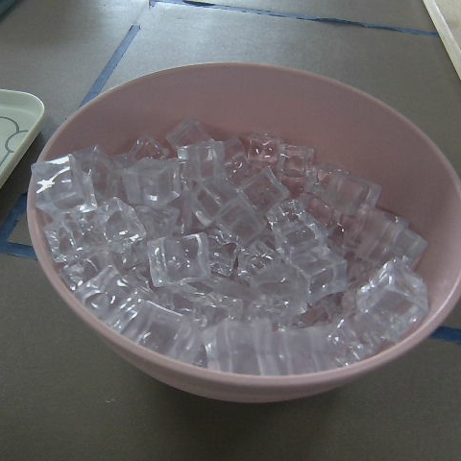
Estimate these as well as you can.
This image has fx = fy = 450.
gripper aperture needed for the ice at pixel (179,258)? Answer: about 2.9 centimetres
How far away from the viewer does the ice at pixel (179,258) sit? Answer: about 21.4 centimetres
